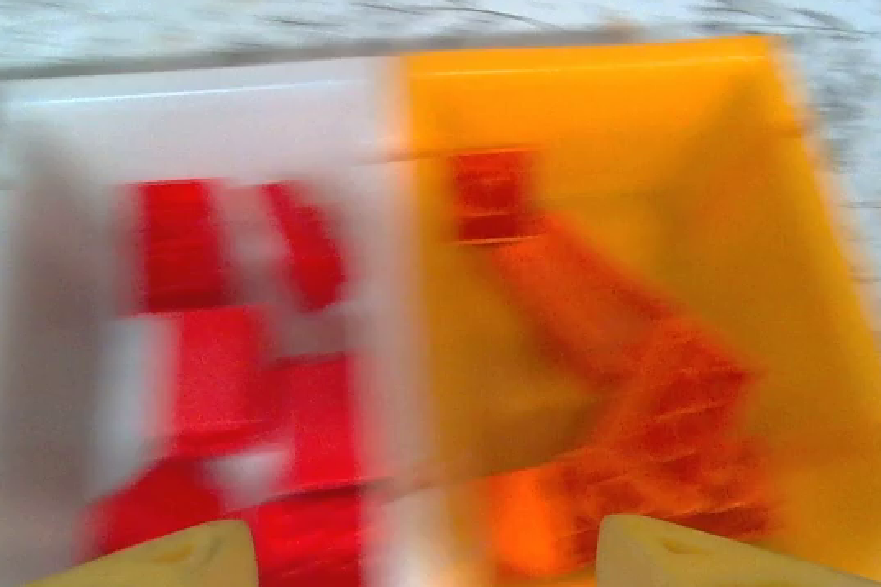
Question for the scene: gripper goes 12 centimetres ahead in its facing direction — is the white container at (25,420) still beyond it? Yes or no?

no

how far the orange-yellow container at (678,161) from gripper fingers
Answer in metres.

About 0.188 metres.

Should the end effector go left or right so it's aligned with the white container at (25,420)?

The answer is left.

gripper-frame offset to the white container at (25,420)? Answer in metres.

Move the gripper 0.113 metres left, 0.035 metres down and 0.082 metres forward.

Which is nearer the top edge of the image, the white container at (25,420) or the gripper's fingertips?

The white container at (25,420) is nearer the top of the image than the gripper's fingertips.

